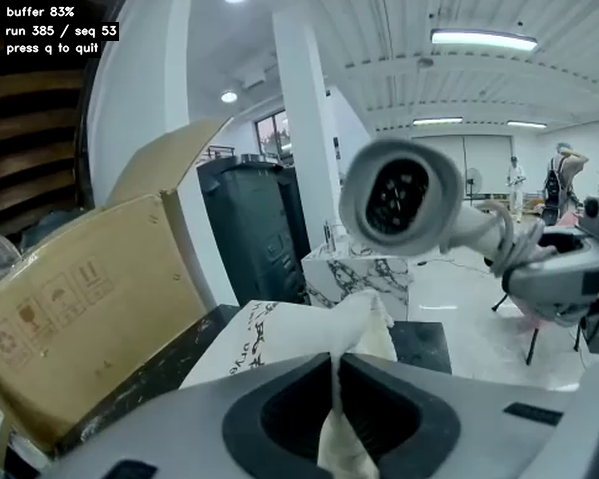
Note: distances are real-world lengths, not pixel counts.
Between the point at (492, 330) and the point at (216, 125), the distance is 187.8 cm.
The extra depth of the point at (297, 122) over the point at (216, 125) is 76.7 cm.
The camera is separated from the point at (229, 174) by 84.6 cm.
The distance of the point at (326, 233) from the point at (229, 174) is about 54.5 cm.
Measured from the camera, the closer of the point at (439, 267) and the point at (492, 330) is the point at (492, 330).
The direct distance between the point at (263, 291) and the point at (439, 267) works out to 216.9 cm.
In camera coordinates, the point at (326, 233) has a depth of 95.5 cm.
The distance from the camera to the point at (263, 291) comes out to 95.0 cm.
